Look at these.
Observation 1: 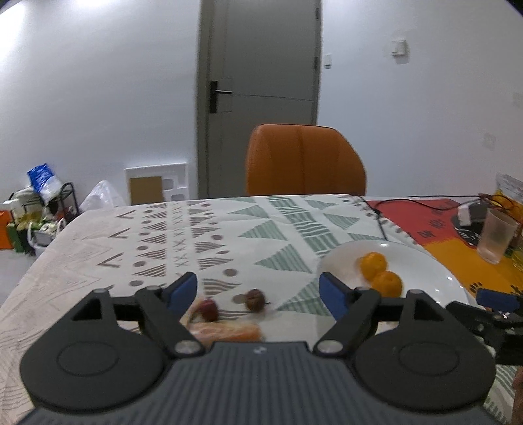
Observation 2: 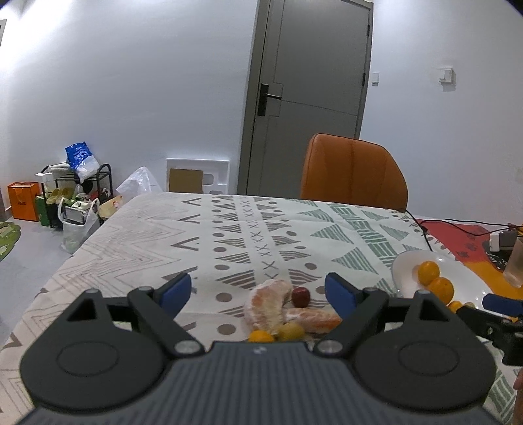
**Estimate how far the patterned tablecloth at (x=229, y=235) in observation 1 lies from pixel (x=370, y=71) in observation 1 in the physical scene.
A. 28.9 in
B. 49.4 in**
B. 49.4 in

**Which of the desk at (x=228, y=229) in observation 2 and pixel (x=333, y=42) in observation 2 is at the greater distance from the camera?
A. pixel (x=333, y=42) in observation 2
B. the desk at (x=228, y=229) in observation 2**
A. pixel (x=333, y=42) in observation 2

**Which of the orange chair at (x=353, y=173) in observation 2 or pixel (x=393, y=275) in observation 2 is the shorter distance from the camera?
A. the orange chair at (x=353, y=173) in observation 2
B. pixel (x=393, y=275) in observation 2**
B. pixel (x=393, y=275) in observation 2

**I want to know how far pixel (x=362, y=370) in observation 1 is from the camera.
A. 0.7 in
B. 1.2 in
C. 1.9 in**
C. 1.9 in

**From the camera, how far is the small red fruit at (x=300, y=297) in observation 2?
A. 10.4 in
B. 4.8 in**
A. 10.4 in

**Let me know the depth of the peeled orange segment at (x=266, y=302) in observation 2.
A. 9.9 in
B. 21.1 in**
A. 9.9 in

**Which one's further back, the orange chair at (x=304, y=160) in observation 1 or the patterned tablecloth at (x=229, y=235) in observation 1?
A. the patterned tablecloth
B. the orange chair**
B. the orange chair

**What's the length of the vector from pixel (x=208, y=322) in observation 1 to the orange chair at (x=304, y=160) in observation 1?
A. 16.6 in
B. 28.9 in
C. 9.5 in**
B. 28.9 in

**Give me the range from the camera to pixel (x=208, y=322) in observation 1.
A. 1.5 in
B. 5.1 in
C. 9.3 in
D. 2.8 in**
C. 9.3 in

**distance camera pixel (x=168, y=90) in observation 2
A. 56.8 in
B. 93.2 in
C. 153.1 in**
A. 56.8 in

